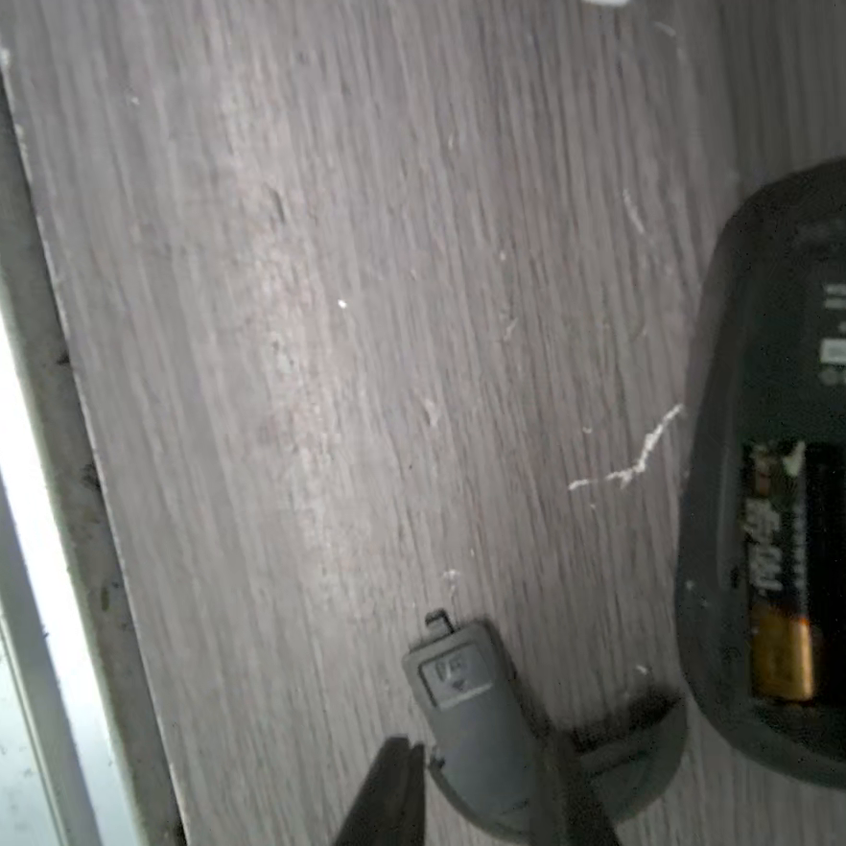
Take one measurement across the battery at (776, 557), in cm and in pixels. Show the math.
Actual size ≈ 3.8 cm
Edges: (771, 442), (784, 701)
Size in pixels = √((784 − 771)² + (701 − 442)²) = 259 px
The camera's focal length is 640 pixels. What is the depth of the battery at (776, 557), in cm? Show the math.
Distance from the camera = focal length × actual size ÷ size in pixels = 640 × 3.8 ÷ 259 = 9.4 cm
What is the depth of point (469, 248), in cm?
12.2
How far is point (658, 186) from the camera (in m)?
0.119
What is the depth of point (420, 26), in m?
0.117
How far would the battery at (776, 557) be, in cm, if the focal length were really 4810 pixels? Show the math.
Distance from the camera = focal length × actual size ÷ size in pixels = 4810 × 3.8 ÷ 259 = 70.6 cm
